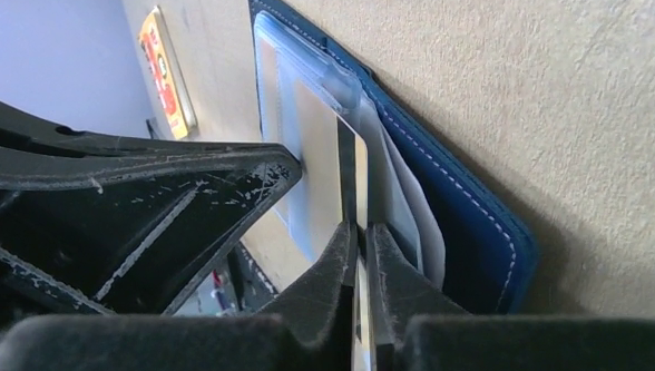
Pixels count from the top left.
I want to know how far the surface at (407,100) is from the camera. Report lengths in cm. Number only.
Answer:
13.1
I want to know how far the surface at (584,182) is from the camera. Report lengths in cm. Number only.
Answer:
8.7
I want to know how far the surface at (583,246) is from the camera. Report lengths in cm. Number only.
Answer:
9.2
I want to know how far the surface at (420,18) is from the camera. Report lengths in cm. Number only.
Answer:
11.6
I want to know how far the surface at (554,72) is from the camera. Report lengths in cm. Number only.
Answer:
8.6
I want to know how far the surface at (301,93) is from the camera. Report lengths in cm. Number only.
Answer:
17.4
